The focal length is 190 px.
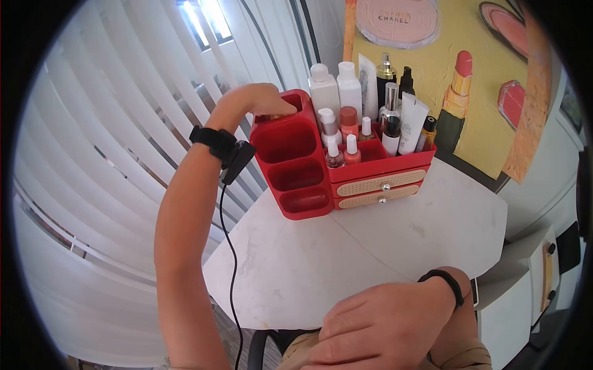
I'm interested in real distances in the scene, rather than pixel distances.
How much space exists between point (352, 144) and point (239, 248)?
37.7cm

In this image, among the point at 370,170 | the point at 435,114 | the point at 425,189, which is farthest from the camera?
the point at 435,114

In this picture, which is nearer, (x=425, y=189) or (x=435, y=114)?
(x=425, y=189)

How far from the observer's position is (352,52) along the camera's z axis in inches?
25.83

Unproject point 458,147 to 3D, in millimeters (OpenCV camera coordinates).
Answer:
(624, -189, 552)

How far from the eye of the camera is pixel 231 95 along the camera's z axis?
0.201 meters

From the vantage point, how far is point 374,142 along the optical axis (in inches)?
13.00

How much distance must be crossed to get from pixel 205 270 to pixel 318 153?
43.8 cm

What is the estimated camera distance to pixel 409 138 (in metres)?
0.280

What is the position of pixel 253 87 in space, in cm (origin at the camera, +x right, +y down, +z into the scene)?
(-6.8, -14.4, 22.0)

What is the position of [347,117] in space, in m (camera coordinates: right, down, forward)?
(0.077, -0.134, 0.305)

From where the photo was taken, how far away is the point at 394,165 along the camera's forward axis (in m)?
0.320

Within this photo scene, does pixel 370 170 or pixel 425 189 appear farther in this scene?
pixel 425 189

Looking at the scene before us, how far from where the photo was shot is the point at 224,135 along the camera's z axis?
21.1 cm

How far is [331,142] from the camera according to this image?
0.301 meters

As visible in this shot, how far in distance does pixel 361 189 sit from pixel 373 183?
28 millimetres

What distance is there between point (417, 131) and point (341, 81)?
156mm

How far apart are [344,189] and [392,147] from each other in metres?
0.125

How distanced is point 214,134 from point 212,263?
397 mm

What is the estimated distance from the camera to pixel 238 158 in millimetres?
262

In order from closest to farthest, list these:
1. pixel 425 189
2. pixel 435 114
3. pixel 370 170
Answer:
pixel 370 170
pixel 425 189
pixel 435 114

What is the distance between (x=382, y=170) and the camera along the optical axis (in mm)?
328
